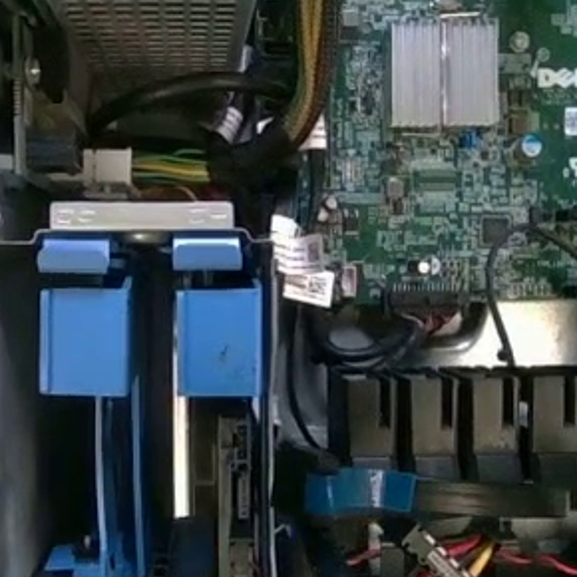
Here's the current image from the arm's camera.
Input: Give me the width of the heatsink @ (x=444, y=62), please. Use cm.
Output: approx. 4.4 cm
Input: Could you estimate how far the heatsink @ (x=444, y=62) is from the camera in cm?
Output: approx. 31.6 cm
